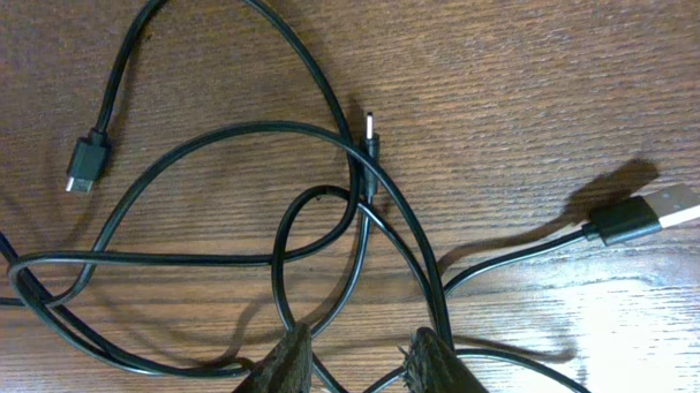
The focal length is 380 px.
- gripper-frame offset to the plug at 90,153?
- Left: 10.8 cm / up: 3.0 cm / forward: 6.8 cm.
